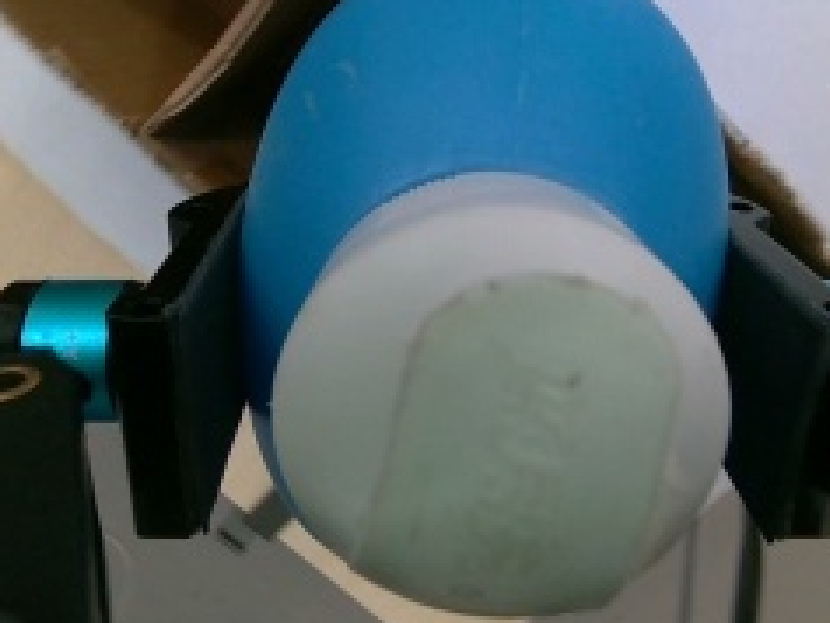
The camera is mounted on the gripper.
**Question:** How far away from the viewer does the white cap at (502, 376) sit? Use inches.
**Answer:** about 2.5 inches

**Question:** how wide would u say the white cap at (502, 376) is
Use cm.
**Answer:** about 3.8 centimeters

